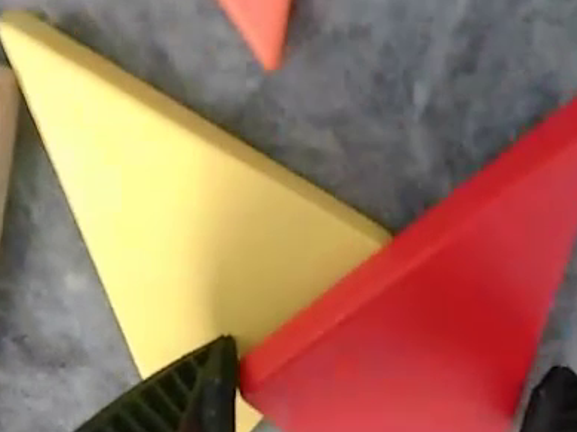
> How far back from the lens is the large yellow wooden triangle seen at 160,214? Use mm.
102 millimetres.
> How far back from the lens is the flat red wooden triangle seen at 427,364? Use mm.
108 millimetres.
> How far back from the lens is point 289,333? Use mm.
108 millimetres.
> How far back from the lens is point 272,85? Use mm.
95 millimetres.
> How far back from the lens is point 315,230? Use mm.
104 millimetres.
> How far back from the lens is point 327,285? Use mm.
109 millimetres.
